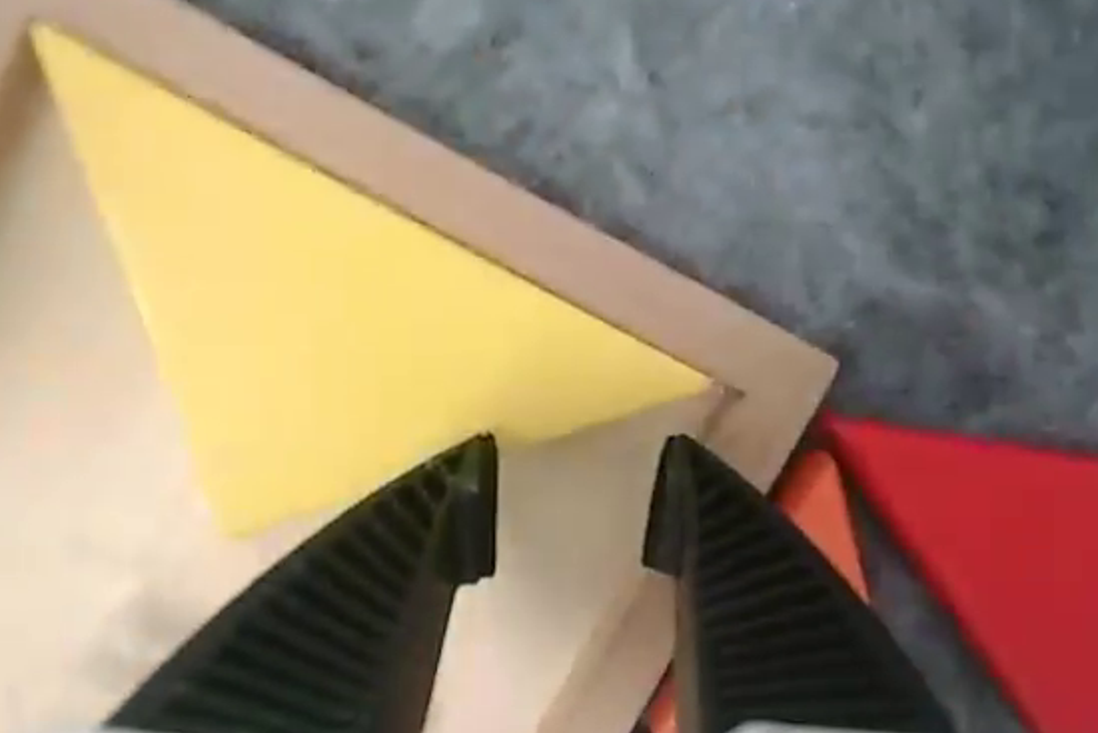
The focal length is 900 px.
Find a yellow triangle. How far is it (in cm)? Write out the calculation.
Location: (322, 324)
Opposite edges: (210, 508), (374, 201)
Size in the image = √((374 - 210)² + (508 - 201)²) = 348 px
Actual size ≈ 4.6 cm
Depth = focal length · actual size / size in the image = 900 · 4.6 / 348 = 11.9 cm
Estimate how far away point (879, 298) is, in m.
0.128
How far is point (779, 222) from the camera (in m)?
0.126
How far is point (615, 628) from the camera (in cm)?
13.1
